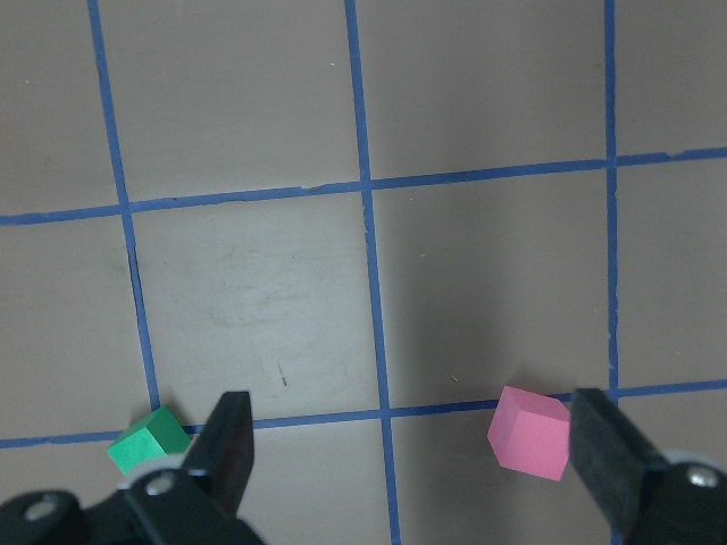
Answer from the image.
What's the depth to the spot at pixel (42,471)? Answer: About 0.569 metres
Give me the depth of the spot at pixel (517,116). Answer: About 0.504 metres
Tell me how far into the scene the spot at pixel (501,402) sits, measured from the camera. Answer: About 0.537 metres
What is the true 3D distance from the spot at pixel (42,471) to the spot at pixel (517,116)? Answer: About 0.615 metres
distance camera the spot at pixel (11,403) Answer: About 0.556 metres
At what distance from the camera does the spot at pixel (698,266) appear? Answer: About 0.531 metres
So how far away from us is the spot at pixel (487,412) in this picture? Answer: About 0.558 metres
